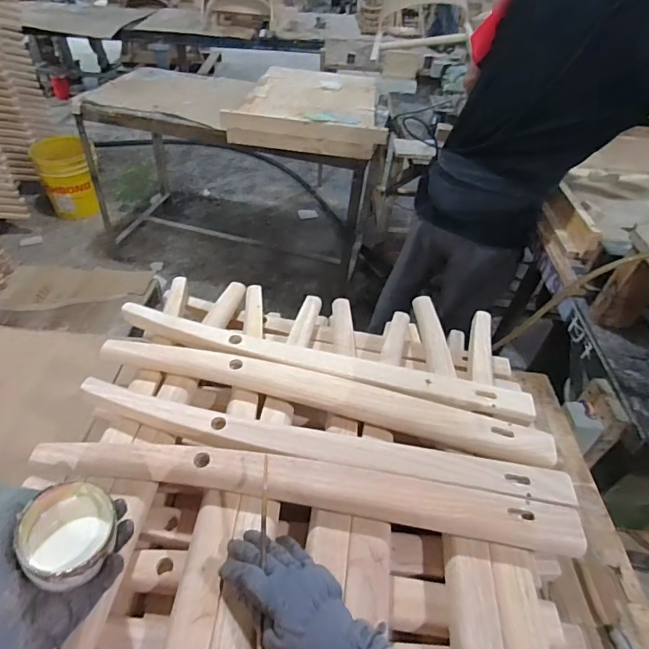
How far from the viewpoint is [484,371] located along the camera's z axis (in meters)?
0.680

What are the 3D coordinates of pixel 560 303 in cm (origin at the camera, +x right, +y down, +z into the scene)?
(54.4, -5.3, 105.1)

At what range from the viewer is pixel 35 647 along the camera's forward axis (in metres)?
0.382

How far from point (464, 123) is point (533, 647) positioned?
114.0cm

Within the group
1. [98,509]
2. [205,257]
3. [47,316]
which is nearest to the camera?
[98,509]

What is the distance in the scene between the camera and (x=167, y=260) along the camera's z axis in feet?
7.856

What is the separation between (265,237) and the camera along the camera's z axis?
2616 millimetres

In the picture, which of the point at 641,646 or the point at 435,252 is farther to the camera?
the point at 435,252

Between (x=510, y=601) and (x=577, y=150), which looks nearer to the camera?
(x=510, y=601)

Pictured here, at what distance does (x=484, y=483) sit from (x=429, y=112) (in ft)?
6.687

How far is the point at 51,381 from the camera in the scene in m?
0.745

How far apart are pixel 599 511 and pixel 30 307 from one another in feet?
6.880

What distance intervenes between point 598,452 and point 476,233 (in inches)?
25.41

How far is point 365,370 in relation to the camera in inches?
24.57

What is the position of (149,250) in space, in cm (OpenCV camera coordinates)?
(-99.9, -42.8, 243.0)

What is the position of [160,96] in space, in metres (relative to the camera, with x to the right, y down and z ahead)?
(-0.739, -1.027, 1.875)

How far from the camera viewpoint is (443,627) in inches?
18.55

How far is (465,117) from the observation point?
1181mm

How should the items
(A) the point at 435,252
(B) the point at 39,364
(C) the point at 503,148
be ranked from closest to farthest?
(B) the point at 39,364 → (C) the point at 503,148 → (A) the point at 435,252

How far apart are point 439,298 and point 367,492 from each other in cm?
105.4

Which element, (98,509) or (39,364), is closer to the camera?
(98,509)

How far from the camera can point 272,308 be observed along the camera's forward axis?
7.325ft

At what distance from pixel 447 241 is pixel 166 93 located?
1.461 metres
